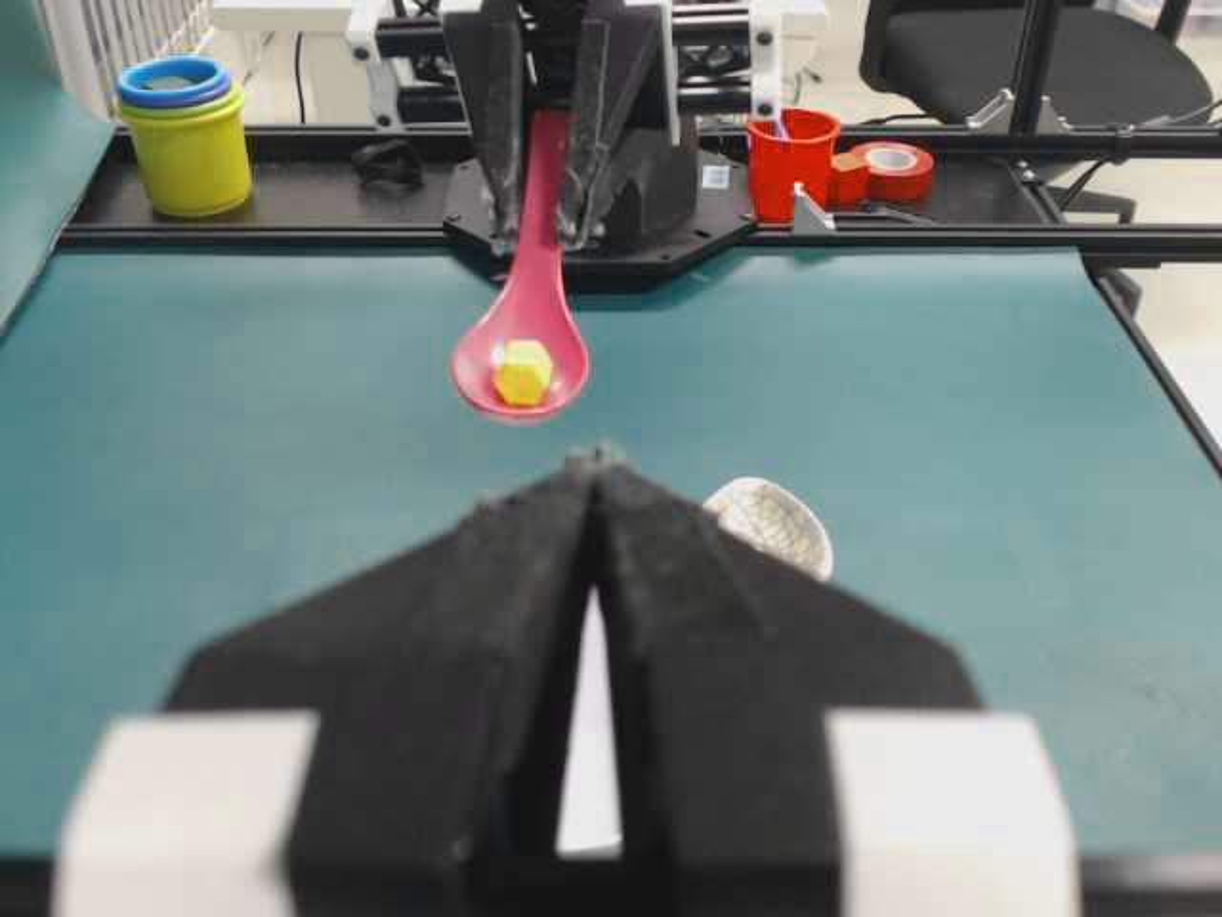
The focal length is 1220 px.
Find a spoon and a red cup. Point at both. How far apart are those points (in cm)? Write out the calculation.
Spoon: pixel (531, 306), depth ≈ 30.1 cm
Red cup: pixel (799, 157), depth ≈ 83.3 cm
Offset in the image plane ≈ 22.9 cm
Depth offset = 83.3 − 30.1 = 53.2 cm
Straight-line distance = √(offset in the image plane² + depth offset²) = √(22.9² + 53.2²) = 57.9 cm
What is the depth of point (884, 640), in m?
0.069
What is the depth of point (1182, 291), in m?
2.109
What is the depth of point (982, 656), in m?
0.511
